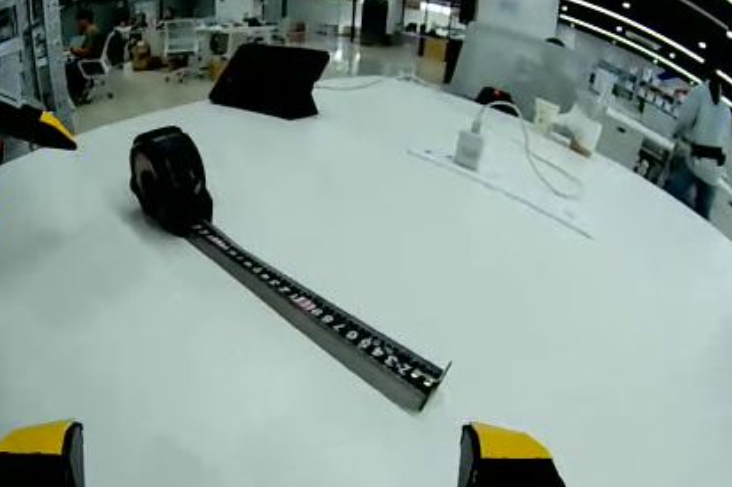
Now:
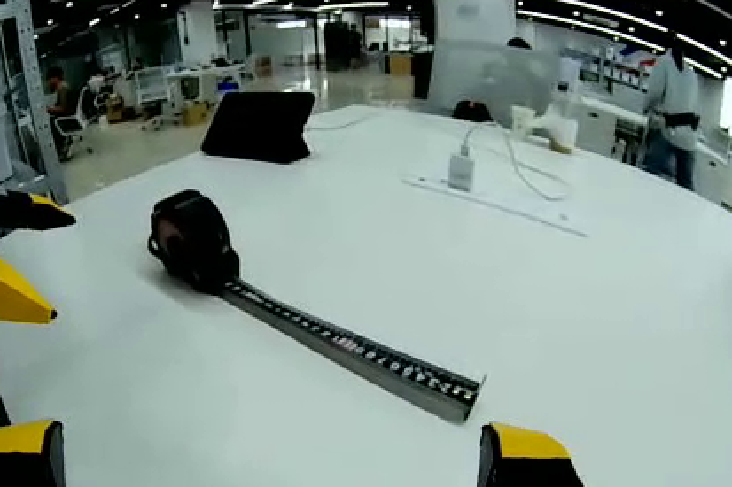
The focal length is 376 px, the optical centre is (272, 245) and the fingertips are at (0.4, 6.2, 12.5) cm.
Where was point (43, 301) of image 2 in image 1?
out of view
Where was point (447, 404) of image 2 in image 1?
[402, 387]
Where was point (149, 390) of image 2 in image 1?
[92, 322]
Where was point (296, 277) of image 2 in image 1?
[270, 229]
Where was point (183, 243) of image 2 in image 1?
[155, 179]
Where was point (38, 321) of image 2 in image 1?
out of view
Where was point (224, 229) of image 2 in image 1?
[199, 168]
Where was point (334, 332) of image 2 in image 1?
[293, 288]
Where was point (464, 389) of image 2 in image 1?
[424, 374]
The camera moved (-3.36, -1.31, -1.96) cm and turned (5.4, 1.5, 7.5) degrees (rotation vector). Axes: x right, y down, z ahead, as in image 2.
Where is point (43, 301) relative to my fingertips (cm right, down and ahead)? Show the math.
Match in image 1: out of view, so can't triangulate
Depth by eye ≈ 15.6 cm
Right of the camera ≈ -11.1 cm
Down from the camera ≈ 2.7 cm
From the fingertips = (right, down, depth) - fingertips = (-11.1, 2.7, 15.6) - (0.4, 6.2, 12.5) = (-11.5, -3.5, 3.1) cm
If I closed now, would that point be between the fingertips? no
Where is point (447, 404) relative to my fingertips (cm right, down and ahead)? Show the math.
Match in image 1: (402, 387)
Lens distortion: too large to triangulate
Depth by eye ≈ 20.6 cm
Right of the camera ≈ 11.2 cm
Down from the camera ≈ 10.2 cm
From the fingertips = (right, down, depth) - fingertips = (11.2, 10.2, 20.6) - (0.4, 6.2, 12.5) = (10.8, 4.0, 8.1) cm
If I closed now, would that point be between the fingertips? no
